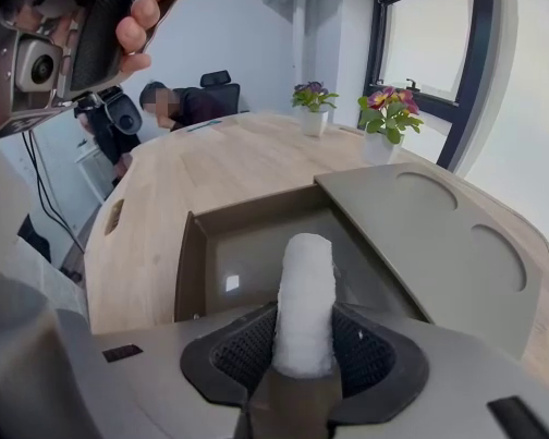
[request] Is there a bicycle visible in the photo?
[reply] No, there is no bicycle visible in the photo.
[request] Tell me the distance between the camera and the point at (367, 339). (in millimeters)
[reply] It's about 55 mm away.
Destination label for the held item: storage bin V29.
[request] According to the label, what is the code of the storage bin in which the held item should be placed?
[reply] V29
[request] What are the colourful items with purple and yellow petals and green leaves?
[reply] Flowers
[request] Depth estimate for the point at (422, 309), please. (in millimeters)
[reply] Roughly 64 mm.
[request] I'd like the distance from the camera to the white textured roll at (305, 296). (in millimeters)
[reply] Somewhere near 94 mm.
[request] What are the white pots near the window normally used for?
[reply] Holding plants
